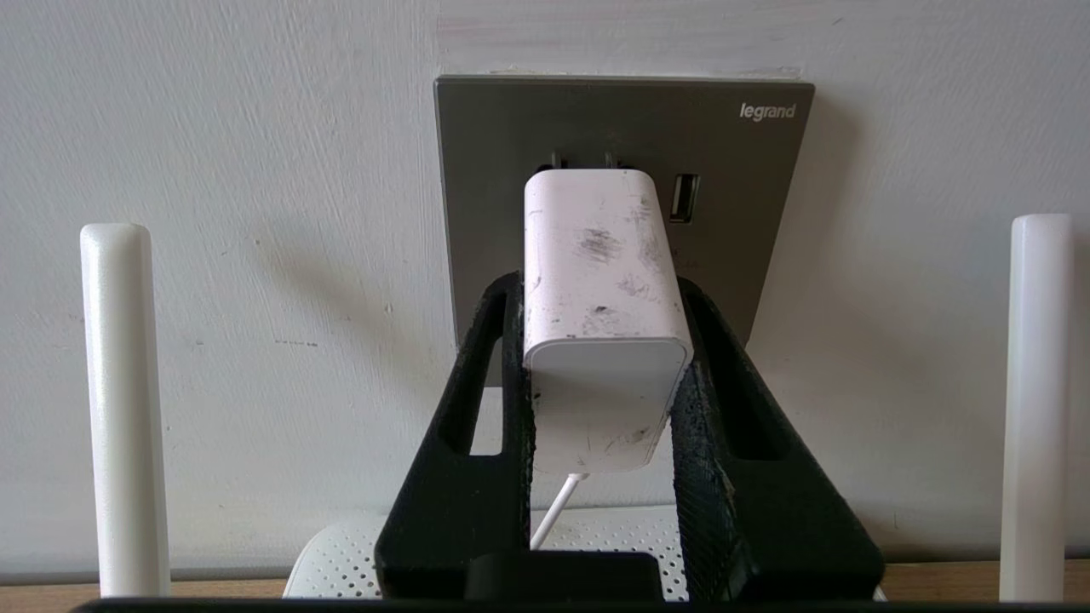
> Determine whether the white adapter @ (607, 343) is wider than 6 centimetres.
Nope.
